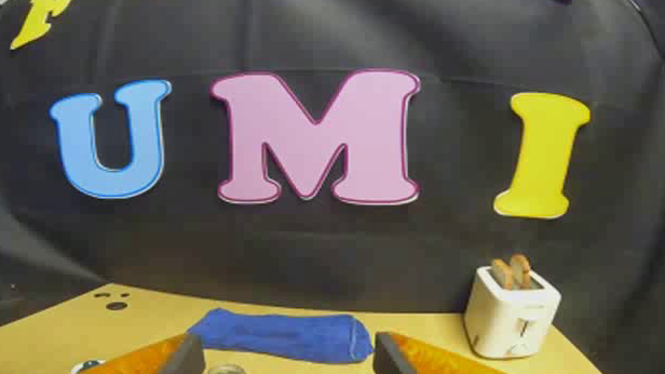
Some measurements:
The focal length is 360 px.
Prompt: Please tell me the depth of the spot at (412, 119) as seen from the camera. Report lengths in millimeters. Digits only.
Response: 630

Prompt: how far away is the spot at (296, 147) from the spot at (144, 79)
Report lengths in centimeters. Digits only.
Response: 37.3

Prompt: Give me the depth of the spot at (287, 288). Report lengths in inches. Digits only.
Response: 28.3

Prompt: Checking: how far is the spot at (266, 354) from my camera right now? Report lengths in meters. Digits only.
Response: 0.553

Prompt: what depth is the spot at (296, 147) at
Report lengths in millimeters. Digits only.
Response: 644

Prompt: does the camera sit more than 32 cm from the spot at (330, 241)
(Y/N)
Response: Y

